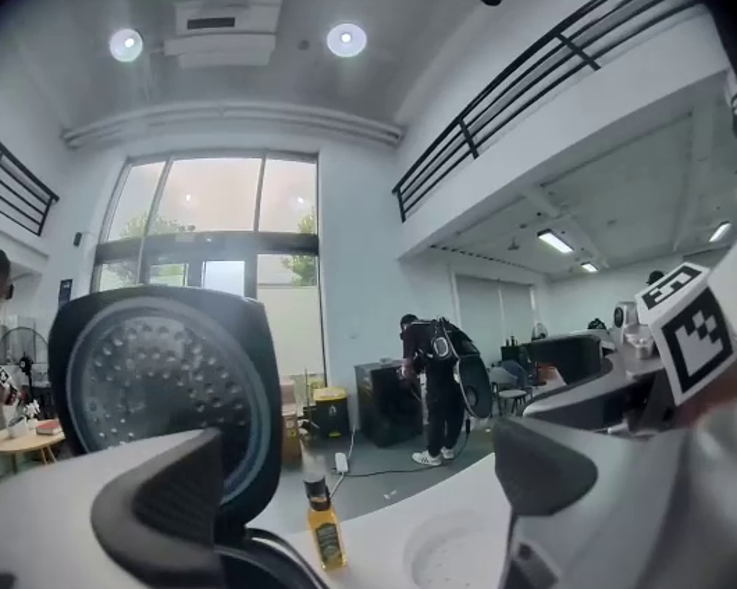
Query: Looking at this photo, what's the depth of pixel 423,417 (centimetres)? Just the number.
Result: 205.4
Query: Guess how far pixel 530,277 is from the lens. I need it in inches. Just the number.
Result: 189.5
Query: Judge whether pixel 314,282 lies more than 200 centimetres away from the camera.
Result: yes
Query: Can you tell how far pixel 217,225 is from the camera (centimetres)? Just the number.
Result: 259.4
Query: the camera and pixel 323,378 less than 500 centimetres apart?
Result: yes
